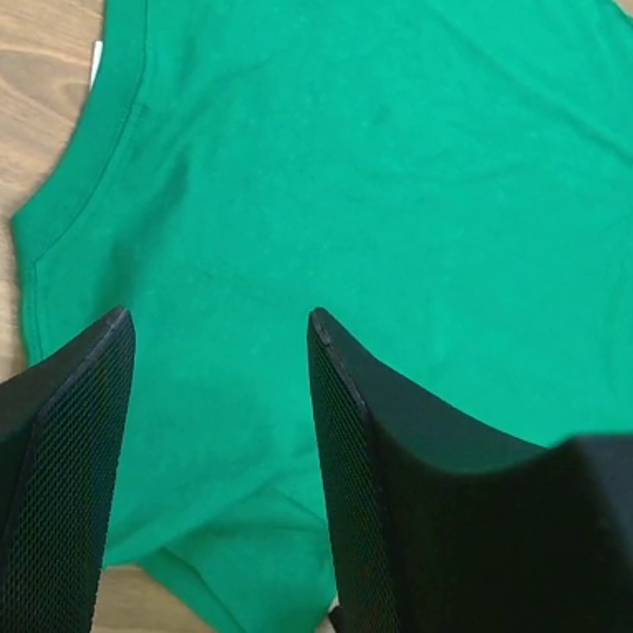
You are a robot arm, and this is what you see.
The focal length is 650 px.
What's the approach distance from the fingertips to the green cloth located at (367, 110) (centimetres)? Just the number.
23.0
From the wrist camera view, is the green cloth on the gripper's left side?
no
